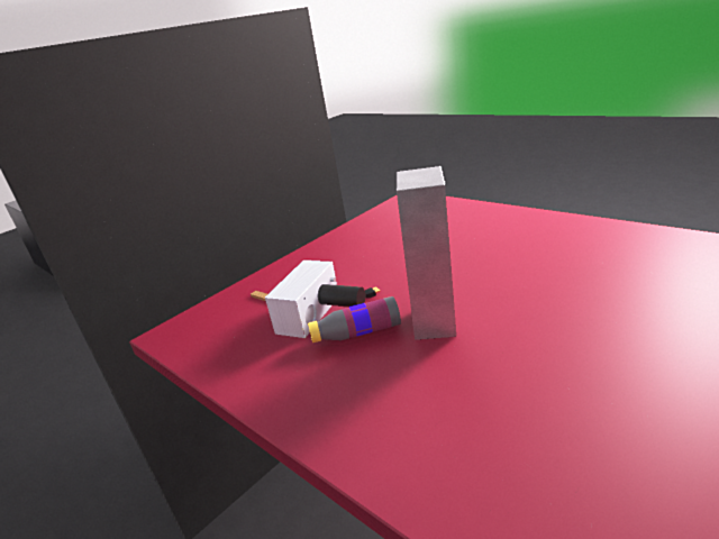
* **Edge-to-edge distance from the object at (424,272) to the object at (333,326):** 1.8 cm
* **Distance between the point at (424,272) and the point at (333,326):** 15.8 cm
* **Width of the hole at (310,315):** 3.4 cm
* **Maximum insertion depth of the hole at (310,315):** 0.4 cm
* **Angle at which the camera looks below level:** 27 degrees
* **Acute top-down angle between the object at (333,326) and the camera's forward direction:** 81 degrees
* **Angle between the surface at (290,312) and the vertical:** 0 degrees
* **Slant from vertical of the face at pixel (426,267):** 0 degrees
